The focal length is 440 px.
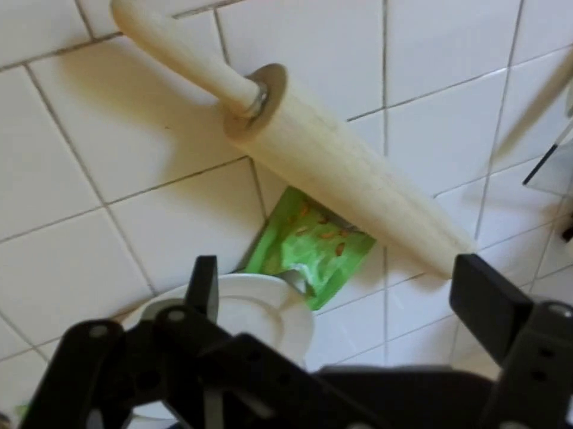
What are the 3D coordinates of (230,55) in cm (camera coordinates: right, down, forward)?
(-3.6, -10.1, 27.7)

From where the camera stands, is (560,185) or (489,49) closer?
(489,49)

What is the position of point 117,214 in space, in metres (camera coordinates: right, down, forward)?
(-0.125, 0.000, 0.316)

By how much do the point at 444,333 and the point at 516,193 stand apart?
22.7 centimetres

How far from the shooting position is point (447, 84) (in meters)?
0.361

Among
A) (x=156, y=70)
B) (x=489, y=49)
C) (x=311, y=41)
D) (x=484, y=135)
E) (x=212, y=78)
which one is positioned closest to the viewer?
(x=212, y=78)

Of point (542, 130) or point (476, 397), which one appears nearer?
point (476, 397)

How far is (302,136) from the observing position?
0.265 meters

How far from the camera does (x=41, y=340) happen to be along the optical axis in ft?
1.181

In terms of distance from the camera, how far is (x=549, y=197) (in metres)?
0.514

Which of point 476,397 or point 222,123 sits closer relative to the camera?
point 476,397

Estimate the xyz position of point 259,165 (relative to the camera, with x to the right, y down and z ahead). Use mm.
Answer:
(-21, -38, 337)

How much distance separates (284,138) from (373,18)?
113 millimetres

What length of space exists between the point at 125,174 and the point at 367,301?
312 mm

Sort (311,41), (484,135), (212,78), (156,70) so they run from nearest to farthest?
(212,78), (156,70), (311,41), (484,135)

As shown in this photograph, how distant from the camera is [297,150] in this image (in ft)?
0.884

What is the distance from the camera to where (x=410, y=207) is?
0.345 m

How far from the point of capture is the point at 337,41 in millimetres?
301

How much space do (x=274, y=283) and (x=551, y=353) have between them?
305 millimetres

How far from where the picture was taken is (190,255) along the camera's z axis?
36.7 centimetres

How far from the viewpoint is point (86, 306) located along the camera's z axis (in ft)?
1.170

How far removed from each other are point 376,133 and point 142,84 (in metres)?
0.190

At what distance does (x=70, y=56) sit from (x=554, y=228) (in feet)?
1.827
